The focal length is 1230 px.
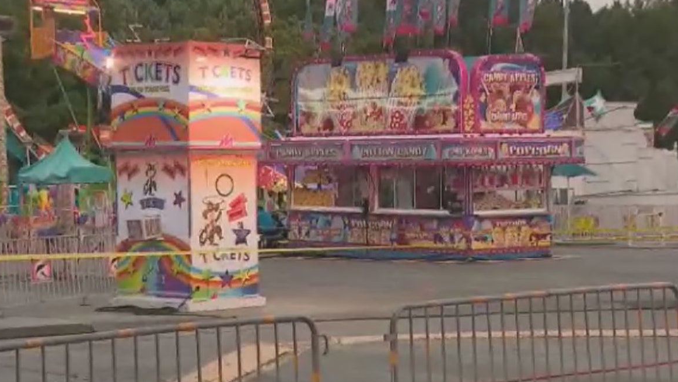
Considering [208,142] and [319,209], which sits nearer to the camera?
[208,142]

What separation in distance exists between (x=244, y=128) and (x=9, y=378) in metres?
7.42

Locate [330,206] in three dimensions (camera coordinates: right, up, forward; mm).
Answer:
(-213, -390, 31094)

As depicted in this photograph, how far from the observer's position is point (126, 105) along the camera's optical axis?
57.7 ft

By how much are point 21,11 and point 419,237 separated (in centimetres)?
3228

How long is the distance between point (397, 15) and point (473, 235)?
22.9 feet

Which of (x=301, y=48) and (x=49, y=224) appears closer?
(x=49, y=224)

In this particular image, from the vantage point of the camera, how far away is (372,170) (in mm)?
29764

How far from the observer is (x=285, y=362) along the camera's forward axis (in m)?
10.0

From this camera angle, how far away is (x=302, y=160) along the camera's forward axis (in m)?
31.1

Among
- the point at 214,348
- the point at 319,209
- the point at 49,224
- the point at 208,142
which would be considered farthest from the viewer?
the point at 319,209

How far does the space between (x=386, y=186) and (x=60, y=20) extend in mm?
28180

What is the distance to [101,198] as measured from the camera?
36586 millimetres

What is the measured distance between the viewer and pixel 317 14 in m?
69.8

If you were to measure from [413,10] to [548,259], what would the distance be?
7.63 m

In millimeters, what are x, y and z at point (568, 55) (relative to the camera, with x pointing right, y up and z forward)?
(14109, 8300, 75780)

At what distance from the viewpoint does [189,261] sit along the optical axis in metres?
16.9

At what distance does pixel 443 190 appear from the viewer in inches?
1128

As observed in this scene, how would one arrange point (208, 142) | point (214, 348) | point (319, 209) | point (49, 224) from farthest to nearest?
point (319, 209) → point (49, 224) → point (208, 142) → point (214, 348)

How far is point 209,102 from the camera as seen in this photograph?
1707cm

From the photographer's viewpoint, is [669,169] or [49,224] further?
[669,169]

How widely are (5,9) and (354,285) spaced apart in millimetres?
37664

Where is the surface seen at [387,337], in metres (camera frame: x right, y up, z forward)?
(0.34, -1.03, 8.73)
